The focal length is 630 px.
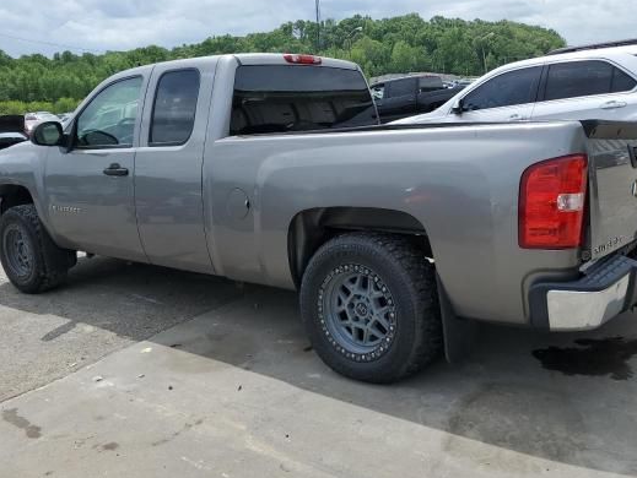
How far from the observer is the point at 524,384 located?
3.44 m

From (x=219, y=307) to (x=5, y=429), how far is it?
196cm

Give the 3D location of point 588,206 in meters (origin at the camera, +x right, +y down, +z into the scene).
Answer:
(1.23, -0.15, 2.86)

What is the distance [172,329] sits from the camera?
4709 millimetres

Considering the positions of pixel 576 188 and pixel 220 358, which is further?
pixel 220 358

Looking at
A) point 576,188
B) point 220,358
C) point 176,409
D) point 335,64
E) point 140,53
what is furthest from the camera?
point 140,53

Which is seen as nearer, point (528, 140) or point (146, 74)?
point (528, 140)

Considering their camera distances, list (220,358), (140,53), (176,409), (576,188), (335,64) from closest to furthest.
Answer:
(576,188) < (176,409) < (220,358) < (335,64) < (140,53)

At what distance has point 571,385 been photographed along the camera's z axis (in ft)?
11.1

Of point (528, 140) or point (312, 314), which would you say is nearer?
point (528, 140)

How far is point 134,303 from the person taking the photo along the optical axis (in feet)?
17.6

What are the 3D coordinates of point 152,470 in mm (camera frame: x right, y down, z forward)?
(-756, 1055, 2913)

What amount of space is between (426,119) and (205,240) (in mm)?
4469

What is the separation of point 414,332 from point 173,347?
1856mm

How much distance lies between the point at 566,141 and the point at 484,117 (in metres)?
5.22

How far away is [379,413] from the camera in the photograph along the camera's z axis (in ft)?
10.7

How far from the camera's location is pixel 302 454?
295cm

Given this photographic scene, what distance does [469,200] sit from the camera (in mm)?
2968

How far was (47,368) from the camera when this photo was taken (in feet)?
13.7

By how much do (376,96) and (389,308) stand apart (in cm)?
1853

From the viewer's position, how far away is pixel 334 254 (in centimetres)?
355

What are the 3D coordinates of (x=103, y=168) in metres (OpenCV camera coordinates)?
(-1.64, -0.54, 4.87)

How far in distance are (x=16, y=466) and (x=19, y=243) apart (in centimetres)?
331
